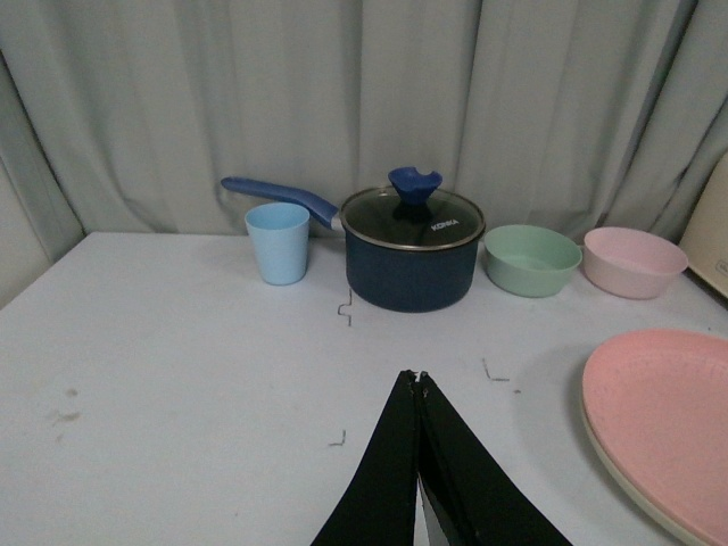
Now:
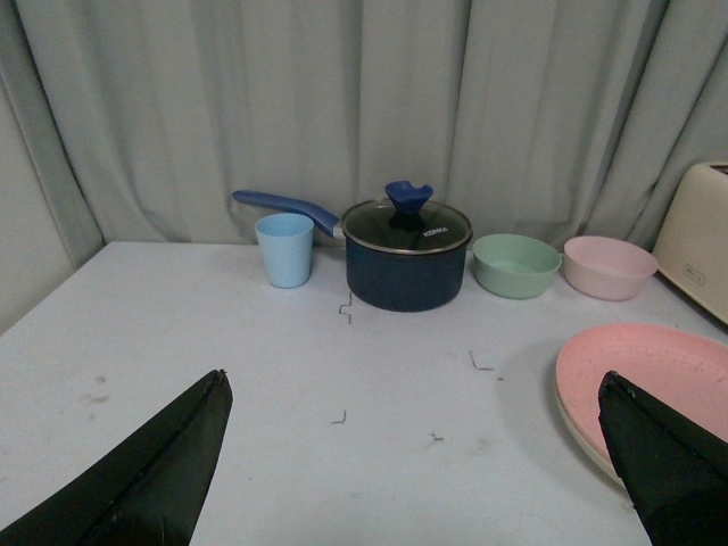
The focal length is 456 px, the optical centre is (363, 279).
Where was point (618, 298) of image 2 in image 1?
[643, 297]
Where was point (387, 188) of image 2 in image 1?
[391, 175]
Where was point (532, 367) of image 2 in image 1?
[552, 378]
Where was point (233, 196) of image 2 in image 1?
[222, 183]
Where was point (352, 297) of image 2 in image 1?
[352, 295]
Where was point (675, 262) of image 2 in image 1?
[706, 257]
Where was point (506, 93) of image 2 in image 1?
[525, 69]
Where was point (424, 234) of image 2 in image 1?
[432, 228]
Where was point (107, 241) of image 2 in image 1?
[87, 232]
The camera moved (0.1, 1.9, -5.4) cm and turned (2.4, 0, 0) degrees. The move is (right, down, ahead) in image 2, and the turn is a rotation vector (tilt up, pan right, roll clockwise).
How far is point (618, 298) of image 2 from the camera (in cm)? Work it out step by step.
Match in image 1: (643, 297)
Lens distortion: small
Without the rotation = (643, 297) rotated by (-2.4, 0, 0) degrees = (644, 316)
Disparity in x = 644 - 618 = 26 px
Pixels from centre = 644 - 363 = 281 px
Depth = (focal length · move right - pixels from centre · move ahead) / disparity = (456 · 0.1 - 281 · (-5.4)) / 26 = (45.6 - (-1517.4)) / 26 = 1563 / 26 = 60.1 cm
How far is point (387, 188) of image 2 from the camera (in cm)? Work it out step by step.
Match in image 1: (391, 175)
Lens distortion: small
Without the rotation = (391, 175) rotated by (-2.4, 0, 0) degrees = (391, 195)
Disparity in y = 195 - 188 = 7 px, too small to triangulate
Estimated depth ≈ 57.9 cm
